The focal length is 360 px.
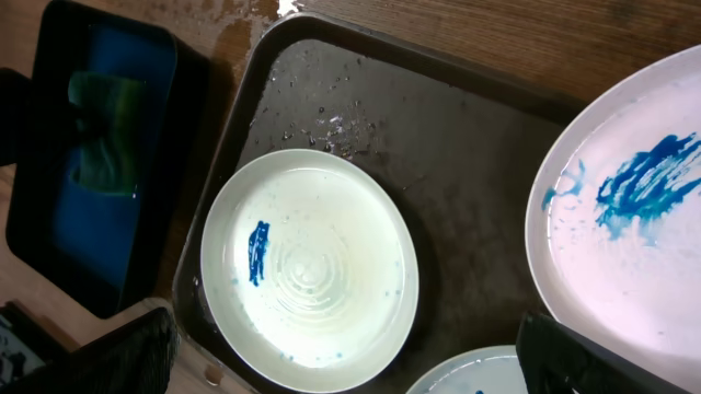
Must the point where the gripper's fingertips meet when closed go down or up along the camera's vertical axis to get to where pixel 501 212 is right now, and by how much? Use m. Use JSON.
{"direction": "up", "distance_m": 0.024}

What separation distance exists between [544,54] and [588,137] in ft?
0.213

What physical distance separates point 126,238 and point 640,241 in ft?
1.391

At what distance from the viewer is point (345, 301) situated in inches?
10.75

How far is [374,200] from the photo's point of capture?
25.7 centimetres

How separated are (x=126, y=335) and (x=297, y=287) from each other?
219mm

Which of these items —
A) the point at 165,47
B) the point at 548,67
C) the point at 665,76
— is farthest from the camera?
the point at 165,47

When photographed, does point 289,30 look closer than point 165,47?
Yes

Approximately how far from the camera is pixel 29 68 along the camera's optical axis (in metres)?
0.410

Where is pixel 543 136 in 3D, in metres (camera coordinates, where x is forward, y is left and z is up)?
(0.223, -0.124, 0.038)

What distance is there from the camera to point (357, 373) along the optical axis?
10.31 inches

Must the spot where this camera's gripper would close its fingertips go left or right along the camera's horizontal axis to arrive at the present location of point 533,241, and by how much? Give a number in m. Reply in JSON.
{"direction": "right", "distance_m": 0.111}

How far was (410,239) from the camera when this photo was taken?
9.42 inches

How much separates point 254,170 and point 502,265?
0.195 metres

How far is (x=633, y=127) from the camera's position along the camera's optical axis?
18.7 centimetres

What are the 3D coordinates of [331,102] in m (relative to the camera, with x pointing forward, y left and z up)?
(0.275, 0.012, 0.072)

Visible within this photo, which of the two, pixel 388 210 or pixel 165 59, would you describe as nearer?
pixel 388 210

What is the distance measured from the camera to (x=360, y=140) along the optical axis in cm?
26.8

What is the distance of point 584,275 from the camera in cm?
21.0

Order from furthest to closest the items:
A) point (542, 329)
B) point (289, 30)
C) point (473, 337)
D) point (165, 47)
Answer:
point (165, 47) → point (289, 30) → point (473, 337) → point (542, 329)

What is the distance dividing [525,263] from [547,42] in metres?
0.141

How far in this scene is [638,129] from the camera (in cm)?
18.7

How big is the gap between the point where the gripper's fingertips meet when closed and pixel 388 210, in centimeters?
16.0

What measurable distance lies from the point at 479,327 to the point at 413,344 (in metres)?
0.049

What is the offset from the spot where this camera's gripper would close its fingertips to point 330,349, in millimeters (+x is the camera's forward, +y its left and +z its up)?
(184, 13, -86)

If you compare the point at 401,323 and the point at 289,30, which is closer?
the point at 401,323

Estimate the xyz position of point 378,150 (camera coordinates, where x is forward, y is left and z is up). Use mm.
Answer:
(263, -23, 33)
